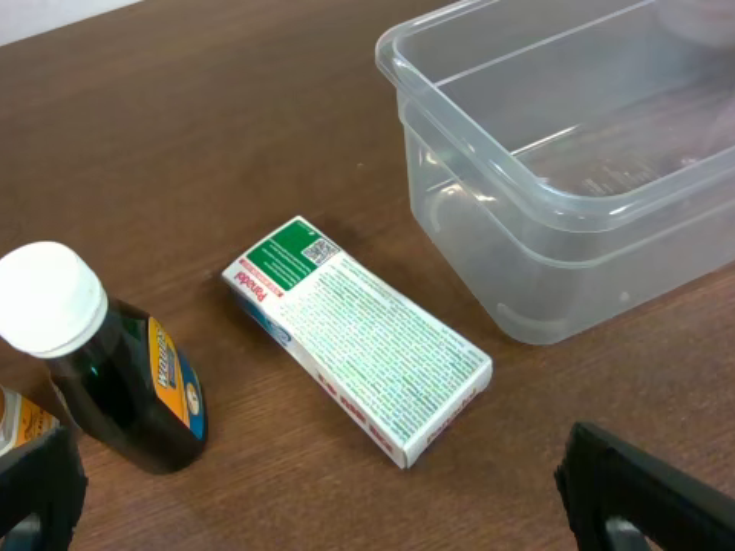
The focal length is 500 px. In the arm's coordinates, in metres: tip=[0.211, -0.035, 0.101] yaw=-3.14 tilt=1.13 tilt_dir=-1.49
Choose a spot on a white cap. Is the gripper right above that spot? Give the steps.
White cap: pixel (40, 290)
Going straight down, the gripper lands: below the picture
Offset right in the picture: about -0.081 m
Offset up in the picture: about 0.050 m
Picture right, in the arm's axes = (cos(yaw), sin(yaw)) = (cos(-3.14), sin(-3.14)) = (-1.000, -0.002)
Picture up, in the arm's axes = (-sin(yaw), cos(yaw)) = (0.002, -1.000)
Move = offset right * picture right + offset up * picture up = -0.081 * (-1.000, -0.002) + 0.050 * (0.002, -1.000) = (0.081, -0.050) m
Goal = tip + move = (0.211, -0.035) + (0.081, -0.050) = (0.292, -0.085) m
Distance to move = sqrt(0.081^2 + (-0.050)^2) = 0.095 m
Lined up (within 0.02 m)? 0.095 >= 0.02, so no
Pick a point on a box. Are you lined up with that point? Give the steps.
Box: pixel (397, 368)
Going straight down, the gripper lands: below the picture
Offset right in the picture: about 0.016 m
Offset up in the picture: about 0.062 m
Picture right, in the arm's axes = (cos(yaw), sin(yaw)) = (cos(-3.14), sin(-3.14)) = (-1.000, -0.002)
Picture up, in the arm's axes = (-sin(yaw), cos(yaw)) = (0.002, -1.000)
Move = offset right * picture right + offset up * picture up = 0.016 * (-1.000, -0.002) + 0.062 * (0.002, -1.000) = (-0.016, -0.062) m
Goal = tip + move = (0.211, -0.035) + (-0.016, -0.062) = (0.195, -0.097) m
Distance to move = sqrt((-0.016)^2 + (-0.062)^2) = 0.064 m
Lined up (within 0.02 m)? 0.064 >= 0.02, so no
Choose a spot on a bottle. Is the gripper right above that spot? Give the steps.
Bottle: pixel (126, 381)
Going straight down, the gripper lands: below the picture
Offset right in the picture: about -0.073 m
Offset up in the picture: about 0.041 m
Picture right, in the arm's axes = (cos(yaw), sin(yaw)) = (cos(-3.14), sin(-3.14)) = (-1.000, -0.002)
Picture up, in the arm's axes = (-sin(yaw), cos(yaw)) = (0.002, -1.000)
Move = offset right * picture right + offset up * picture up = -0.073 * (-1.000, -0.002) + 0.041 * (0.002, -1.000) = (0.073, -0.041) m
Goal = tip + move = (0.211, -0.035) + (0.073, -0.041) = (0.284, -0.076) m
Distance to move = sqrt(0.073^2 + (-0.041)^2) = 0.084 m
Lined up (within 0.02 m)? 0.084 >= 0.02, so no
